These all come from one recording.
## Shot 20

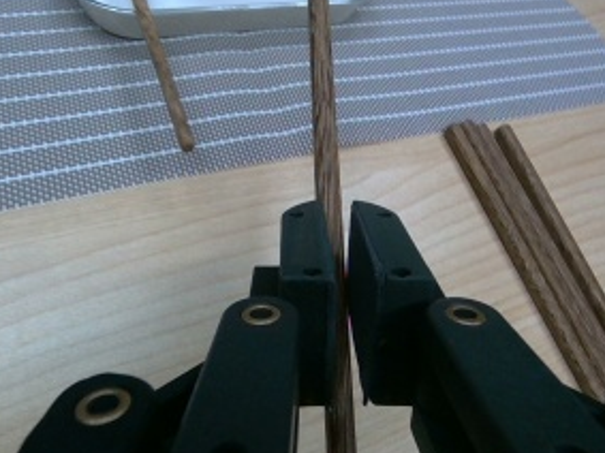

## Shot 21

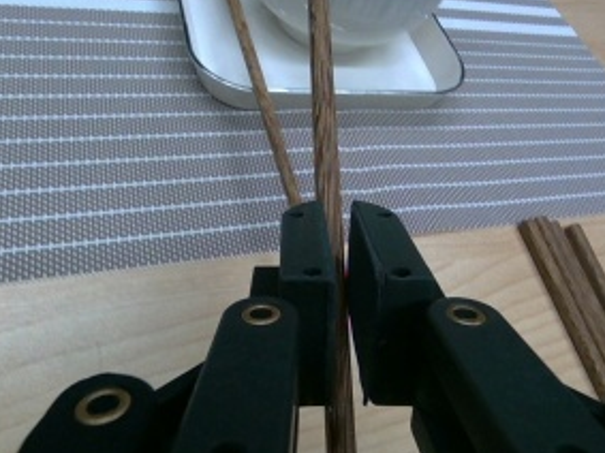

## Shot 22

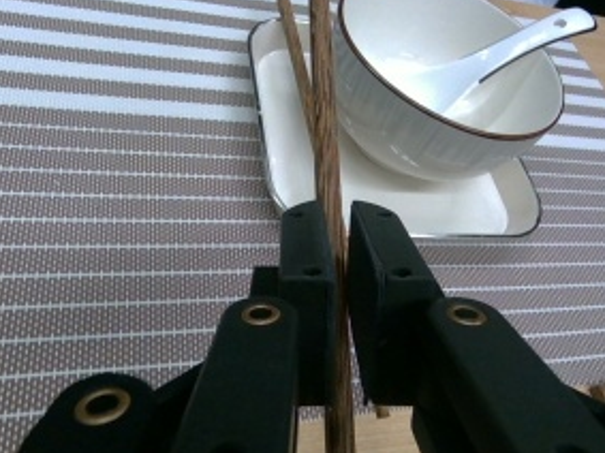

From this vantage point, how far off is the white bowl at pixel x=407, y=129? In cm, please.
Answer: 19.3 cm
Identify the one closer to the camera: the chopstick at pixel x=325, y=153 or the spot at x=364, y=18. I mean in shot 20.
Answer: the chopstick at pixel x=325, y=153
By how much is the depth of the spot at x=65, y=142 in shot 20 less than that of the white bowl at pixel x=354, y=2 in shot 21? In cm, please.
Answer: 3.2 cm
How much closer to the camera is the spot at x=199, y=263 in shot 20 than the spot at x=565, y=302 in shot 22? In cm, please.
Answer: 8.3 cm
